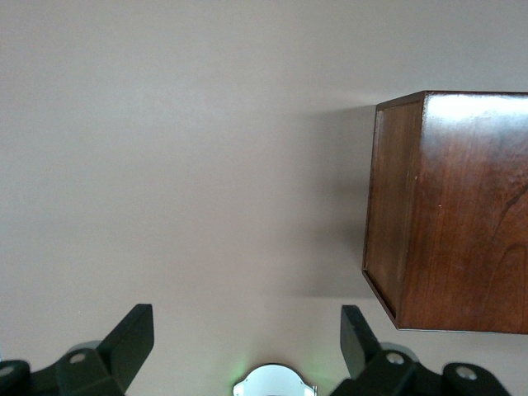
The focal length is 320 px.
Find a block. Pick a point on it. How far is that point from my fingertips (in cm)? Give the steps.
Where the fingertips would meet: pixel (246, 322), depth ~ 16.4 cm
Block: pixel (446, 253), depth ~ 44.9 cm
Forward = object depth - fingertip depth = 44.9 - 16.4 = 28.5 cm
Right of the fingertips ~ 26.5 cm
Down from the fingertips ~ 1.1 cm
Straight-line distance = sqrt(forward**2 + right**2 + down**2) = sqrt(28.5**2 + 26.5**2 + 1.1**2) = 38.9 cm
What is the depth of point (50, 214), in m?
0.681
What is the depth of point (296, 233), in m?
0.672
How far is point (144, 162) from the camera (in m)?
0.652
